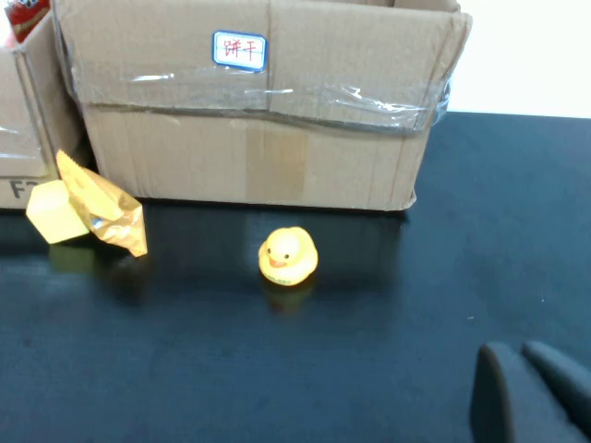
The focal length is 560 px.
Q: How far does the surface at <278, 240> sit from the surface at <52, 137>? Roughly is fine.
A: 201 mm
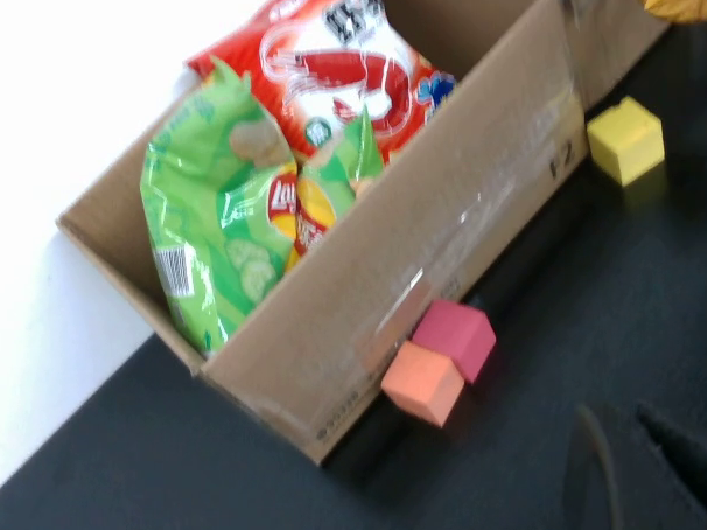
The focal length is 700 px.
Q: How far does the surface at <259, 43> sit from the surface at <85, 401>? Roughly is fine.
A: 333 mm
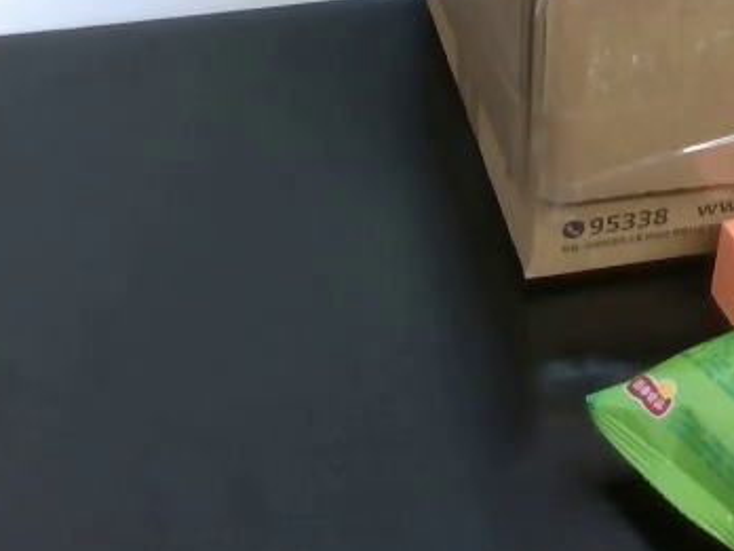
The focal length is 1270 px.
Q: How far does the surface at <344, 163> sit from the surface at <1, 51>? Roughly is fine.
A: 191 mm
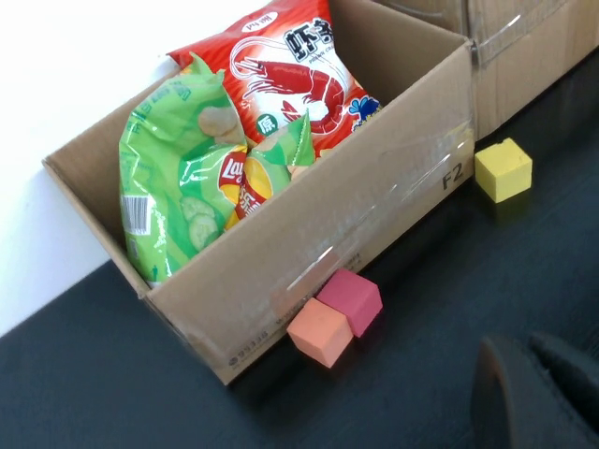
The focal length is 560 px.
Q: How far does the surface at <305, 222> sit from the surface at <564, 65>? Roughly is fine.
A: 355 mm
